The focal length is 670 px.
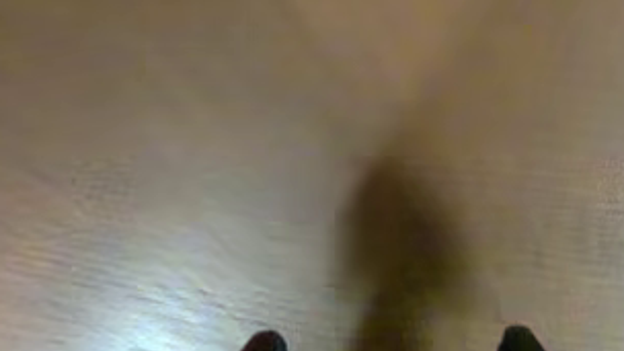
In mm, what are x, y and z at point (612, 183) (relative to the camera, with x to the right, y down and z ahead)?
(46, 1, 97)

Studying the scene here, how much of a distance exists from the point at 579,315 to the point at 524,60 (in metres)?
0.043

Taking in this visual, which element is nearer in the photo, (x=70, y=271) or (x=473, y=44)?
(x=473, y=44)

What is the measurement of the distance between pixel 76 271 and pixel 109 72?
0.124 ft

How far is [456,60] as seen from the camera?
0.318 ft

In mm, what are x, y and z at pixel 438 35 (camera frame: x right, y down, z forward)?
(19, -21, 96)

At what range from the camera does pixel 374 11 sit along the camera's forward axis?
9.8 cm

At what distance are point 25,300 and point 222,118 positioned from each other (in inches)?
2.13

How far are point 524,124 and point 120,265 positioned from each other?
0.242ft

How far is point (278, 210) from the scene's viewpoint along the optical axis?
0.112 m

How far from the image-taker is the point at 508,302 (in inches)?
4.22

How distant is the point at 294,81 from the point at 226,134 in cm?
1.5

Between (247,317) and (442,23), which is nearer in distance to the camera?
(442,23)

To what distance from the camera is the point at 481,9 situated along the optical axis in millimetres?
94

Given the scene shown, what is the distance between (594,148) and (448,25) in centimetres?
2.9

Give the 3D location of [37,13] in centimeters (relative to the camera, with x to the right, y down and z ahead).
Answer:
(-4.3, -2.6, 11.2)

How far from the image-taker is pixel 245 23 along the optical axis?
0.339 ft

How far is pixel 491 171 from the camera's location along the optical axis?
10.1 centimetres

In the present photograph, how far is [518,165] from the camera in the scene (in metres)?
0.100

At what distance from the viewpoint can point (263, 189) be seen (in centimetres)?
11.2
